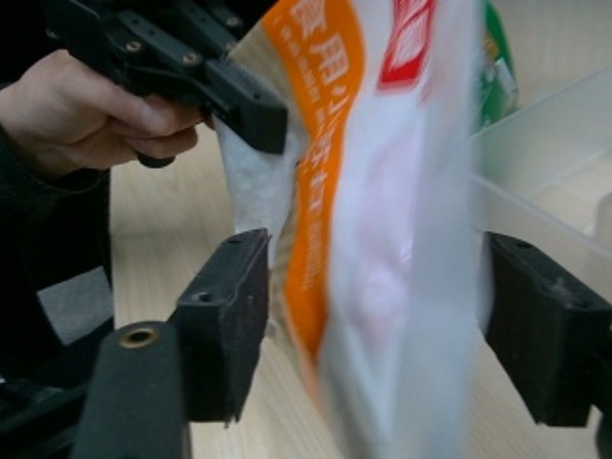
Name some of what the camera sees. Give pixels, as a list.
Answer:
- blurred bag (377,192)

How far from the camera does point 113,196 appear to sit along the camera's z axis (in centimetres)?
44.9

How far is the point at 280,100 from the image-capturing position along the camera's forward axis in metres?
0.157

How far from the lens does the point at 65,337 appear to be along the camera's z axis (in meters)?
1.408

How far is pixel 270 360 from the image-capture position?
224 mm

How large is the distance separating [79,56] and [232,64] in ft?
0.262

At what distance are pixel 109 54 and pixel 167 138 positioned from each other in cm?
6.2

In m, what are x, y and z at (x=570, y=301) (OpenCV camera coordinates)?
(0.044, 0.012, 0.067)

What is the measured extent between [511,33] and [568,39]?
0.045 meters

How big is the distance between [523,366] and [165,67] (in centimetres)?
16.8

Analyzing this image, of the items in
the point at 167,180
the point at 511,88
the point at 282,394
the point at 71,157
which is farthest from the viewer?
the point at 167,180

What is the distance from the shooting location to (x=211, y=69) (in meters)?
0.165

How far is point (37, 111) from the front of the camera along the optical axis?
228 millimetres

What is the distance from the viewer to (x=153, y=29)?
0.180 metres

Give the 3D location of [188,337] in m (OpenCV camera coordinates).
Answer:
(-0.020, 0.018, 0.072)

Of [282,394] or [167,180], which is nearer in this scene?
[282,394]

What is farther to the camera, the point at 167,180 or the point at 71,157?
the point at 167,180

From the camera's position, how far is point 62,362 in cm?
36.1
